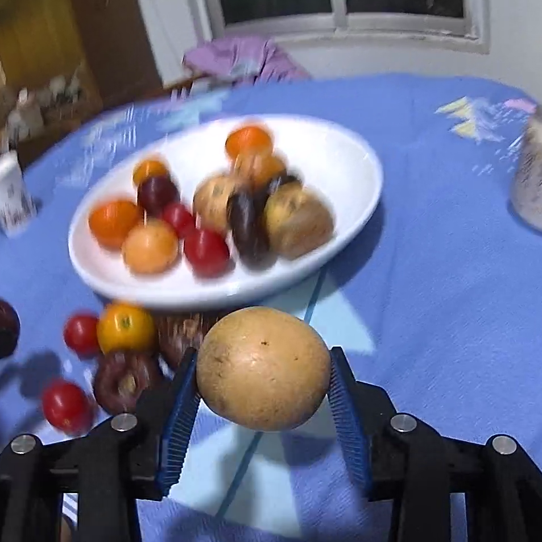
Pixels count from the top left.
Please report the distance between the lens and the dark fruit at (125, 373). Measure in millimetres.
165 mm.

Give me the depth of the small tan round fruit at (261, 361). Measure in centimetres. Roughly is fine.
10 cm.

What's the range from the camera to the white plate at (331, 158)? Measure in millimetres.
299 mm.

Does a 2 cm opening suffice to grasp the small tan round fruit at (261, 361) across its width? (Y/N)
N.

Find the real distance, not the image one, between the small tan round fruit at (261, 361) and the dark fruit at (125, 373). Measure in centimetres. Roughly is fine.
10 cm.

